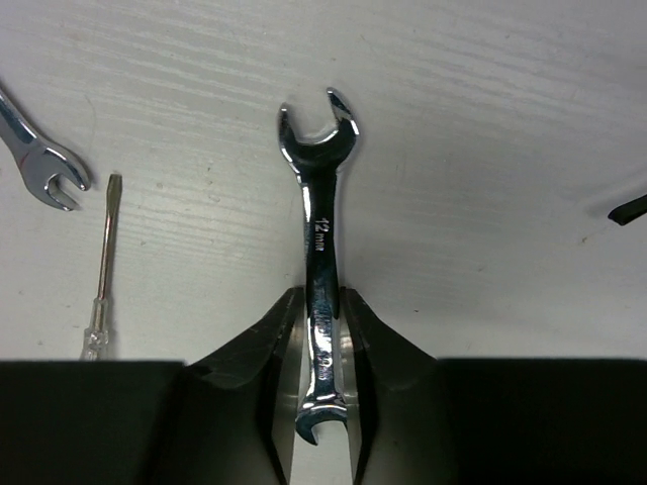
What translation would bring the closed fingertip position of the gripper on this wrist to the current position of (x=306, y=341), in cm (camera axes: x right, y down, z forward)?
(-0.5, 1.8, 0.5)

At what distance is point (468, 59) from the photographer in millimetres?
111

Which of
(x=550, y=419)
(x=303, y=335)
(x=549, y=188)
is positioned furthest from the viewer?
(x=303, y=335)

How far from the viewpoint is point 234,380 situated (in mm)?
65

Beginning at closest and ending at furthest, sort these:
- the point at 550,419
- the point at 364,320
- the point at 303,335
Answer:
the point at 550,419
the point at 364,320
the point at 303,335

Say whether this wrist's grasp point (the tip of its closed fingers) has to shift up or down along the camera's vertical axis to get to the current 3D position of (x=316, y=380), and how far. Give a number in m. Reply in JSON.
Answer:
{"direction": "down", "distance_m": 0.035}

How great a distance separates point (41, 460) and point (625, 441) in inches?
1.68

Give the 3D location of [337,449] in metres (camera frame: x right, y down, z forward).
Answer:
(0.008, 0.098, 0.186)

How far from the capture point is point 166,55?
0.11 metres

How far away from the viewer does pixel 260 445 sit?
0.201ft

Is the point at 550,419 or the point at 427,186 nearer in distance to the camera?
the point at 550,419

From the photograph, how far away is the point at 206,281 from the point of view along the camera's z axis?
14.7cm

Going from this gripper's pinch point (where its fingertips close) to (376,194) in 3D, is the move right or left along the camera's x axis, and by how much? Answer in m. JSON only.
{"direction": "right", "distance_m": 0.018}

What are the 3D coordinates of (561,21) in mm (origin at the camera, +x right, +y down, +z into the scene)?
(65, -59, 107)

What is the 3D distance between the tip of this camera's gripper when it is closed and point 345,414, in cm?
5.5

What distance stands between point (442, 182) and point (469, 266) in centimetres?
3.4

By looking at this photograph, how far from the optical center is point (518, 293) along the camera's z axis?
0.475 ft

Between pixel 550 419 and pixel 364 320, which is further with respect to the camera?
pixel 364 320

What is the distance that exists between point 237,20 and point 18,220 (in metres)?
0.10

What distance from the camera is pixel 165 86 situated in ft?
0.39

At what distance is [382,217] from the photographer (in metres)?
0.13

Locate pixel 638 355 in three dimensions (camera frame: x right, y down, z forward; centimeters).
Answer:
(12.6, 4.5, 15.6)

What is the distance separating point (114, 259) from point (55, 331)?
0.157 ft

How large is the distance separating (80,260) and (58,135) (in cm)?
4.5

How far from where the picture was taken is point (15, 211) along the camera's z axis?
0.14 meters

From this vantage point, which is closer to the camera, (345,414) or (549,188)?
(549,188)

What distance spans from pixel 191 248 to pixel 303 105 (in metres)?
0.06
